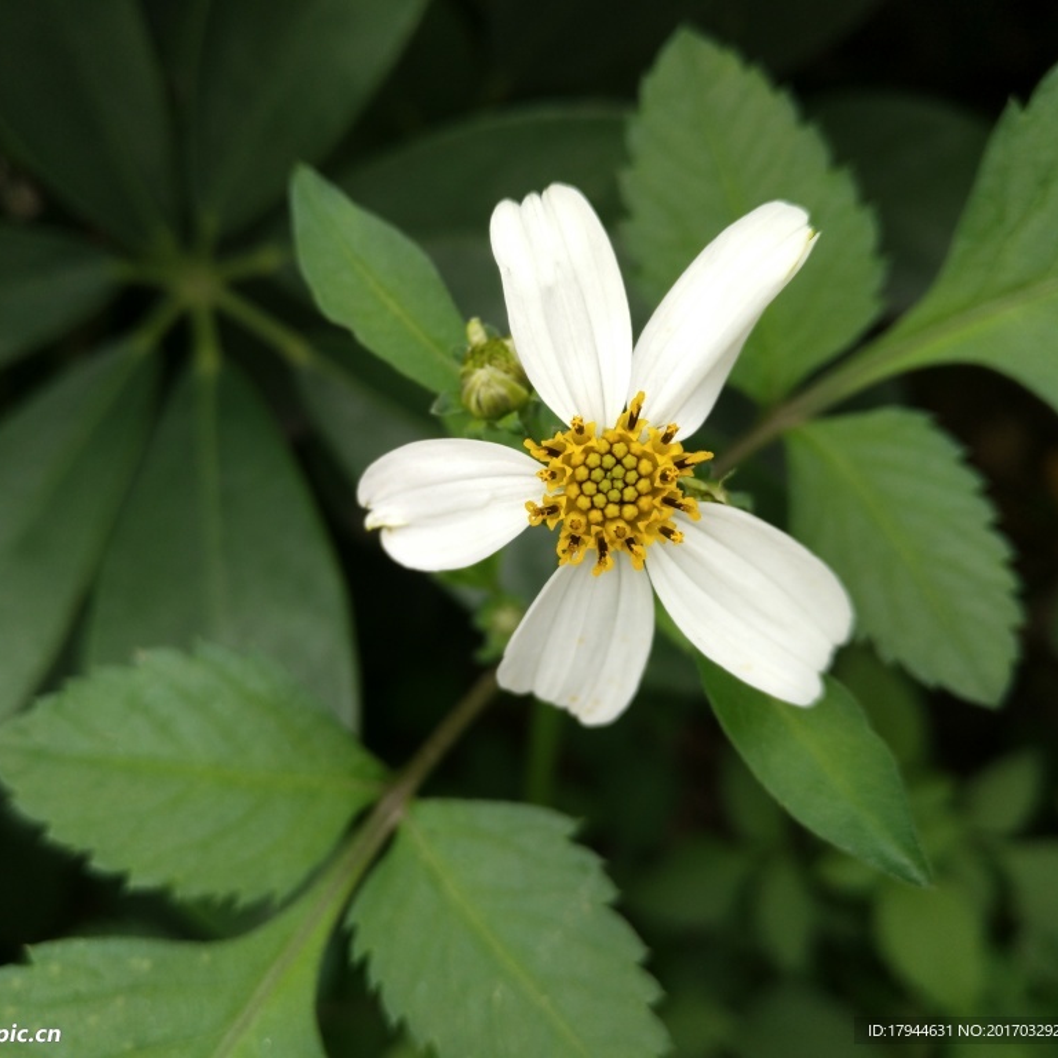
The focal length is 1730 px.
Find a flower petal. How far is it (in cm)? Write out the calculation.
Pixel: (566, 302)
Opposite edges: (535, 194), (599, 426)
Span in pixels = sqrt((599 - 535)^2 + (426 - 194)^2) = 241 px
Actual span: about 1.4 cm
Depth = focal length * actual span / span in pixels = 1730 * 1.4 / 241 = 10.0 cm
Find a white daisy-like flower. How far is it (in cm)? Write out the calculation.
Pixel: (620, 471)
Opposite edges: (579, 192), (620, 712)
Span in pixels = sqrt((620 - 579)^2 + (712 - 192)^2) = 522 px
Actual span: about 3.0 cm
Depth = focal length * actual span / span in pixels = 1730 * 3.0 / 522 = 9.9 cm
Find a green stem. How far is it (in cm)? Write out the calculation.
Pixel: (810, 402)
Opposite edges: (715, 467), (893, 349)
Span in pixels = sqrt((893 - 715)^2 + (467 - 349)^2) = 214 px
Actual span: about 1.5 cm
Depth = focal length * actual span / span in pixels = 1730 * 1.5 / 214 = 12.1 cm
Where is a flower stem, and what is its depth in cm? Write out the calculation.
Pixel: (404, 794)
Opposite edges: (324, 900), (493, 674)
Span in pixels = sqrt((493 - 324)^2 + (900 - 674)^2) = 282 px
Actual span: about 1.9 cm
Depth = focal length * actual span / span in pixels = 1730 * 1.9 / 282 = 11.7 cm
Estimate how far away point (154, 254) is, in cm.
15.0
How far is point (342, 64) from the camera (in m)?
0.136
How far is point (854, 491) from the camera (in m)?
0.112
